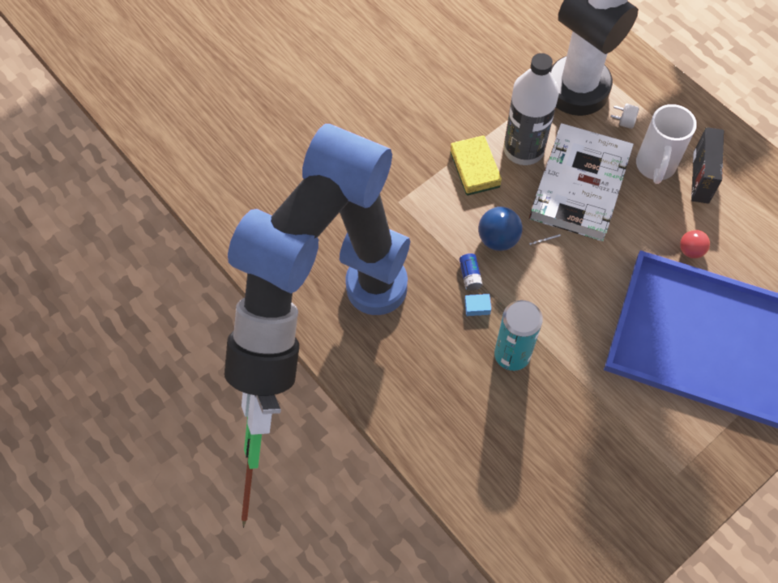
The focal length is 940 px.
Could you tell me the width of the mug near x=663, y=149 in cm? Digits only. 6
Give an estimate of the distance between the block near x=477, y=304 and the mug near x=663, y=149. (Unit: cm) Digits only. 37
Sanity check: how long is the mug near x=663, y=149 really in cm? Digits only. 12
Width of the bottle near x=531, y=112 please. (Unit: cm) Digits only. 7
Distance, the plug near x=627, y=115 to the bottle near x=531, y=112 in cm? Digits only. 22
